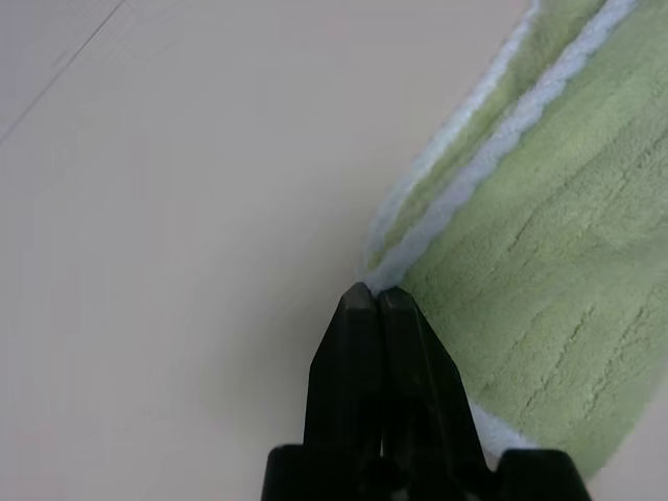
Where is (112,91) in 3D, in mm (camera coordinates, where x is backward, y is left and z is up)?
(-281, 152, 111)

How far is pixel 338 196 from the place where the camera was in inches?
7.97

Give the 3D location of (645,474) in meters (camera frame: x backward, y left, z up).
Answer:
(-0.140, -0.107, -0.076)

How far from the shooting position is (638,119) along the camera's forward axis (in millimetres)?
145

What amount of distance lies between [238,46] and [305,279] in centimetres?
15.8

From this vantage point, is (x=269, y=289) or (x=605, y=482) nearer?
(x=605, y=482)

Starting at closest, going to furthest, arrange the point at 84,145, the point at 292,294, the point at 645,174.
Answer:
the point at 645,174
the point at 292,294
the point at 84,145

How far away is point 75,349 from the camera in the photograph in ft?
0.760

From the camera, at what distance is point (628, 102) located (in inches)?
5.80

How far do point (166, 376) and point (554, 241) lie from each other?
187 millimetres

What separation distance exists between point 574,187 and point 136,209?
226 mm

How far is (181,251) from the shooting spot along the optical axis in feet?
0.740

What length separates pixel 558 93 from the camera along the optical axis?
0.512 feet

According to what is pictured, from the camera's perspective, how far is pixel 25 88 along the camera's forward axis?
315mm

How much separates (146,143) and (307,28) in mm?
120

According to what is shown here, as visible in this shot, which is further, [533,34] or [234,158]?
[234,158]

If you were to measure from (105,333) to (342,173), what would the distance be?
0.516ft

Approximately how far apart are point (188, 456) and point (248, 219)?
11.9 cm

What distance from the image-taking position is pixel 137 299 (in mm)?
227

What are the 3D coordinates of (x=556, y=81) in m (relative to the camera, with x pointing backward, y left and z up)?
(-0.157, -0.086, 0.066)

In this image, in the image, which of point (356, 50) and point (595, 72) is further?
point (356, 50)

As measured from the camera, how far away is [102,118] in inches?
10.88

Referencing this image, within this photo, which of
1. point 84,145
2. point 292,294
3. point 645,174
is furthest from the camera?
point 84,145
